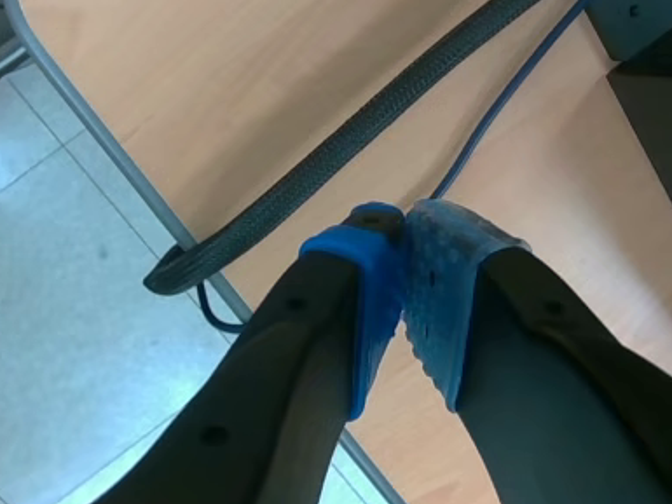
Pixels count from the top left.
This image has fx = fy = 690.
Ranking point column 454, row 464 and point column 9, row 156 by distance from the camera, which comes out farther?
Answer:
point column 9, row 156
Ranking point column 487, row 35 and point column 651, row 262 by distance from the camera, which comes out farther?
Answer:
point column 651, row 262
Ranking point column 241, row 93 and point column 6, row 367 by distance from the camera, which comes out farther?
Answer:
point column 6, row 367
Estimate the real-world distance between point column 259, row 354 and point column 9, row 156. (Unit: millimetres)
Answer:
1091
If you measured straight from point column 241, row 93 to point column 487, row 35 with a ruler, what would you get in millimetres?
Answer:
122
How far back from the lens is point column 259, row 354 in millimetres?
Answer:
83
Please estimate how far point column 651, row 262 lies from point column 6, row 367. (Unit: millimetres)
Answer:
1041
